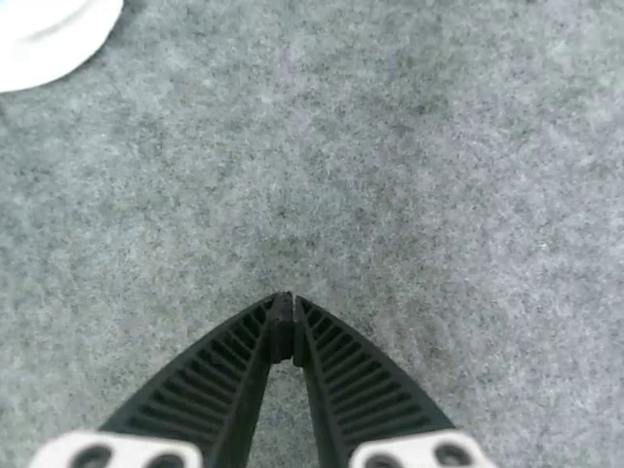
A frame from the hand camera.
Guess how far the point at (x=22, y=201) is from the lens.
Somewhere near 13.4 cm.
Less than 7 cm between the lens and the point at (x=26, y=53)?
no
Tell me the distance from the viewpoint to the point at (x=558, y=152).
Looks like 14.6 cm.
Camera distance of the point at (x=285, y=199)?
The depth is 13.9 cm.
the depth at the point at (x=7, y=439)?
12.8 cm from the camera.
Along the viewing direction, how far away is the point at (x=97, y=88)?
I'd estimate 13.9 cm.
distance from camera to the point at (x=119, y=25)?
The camera is 14.2 cm from the point at (x=119, y=25).
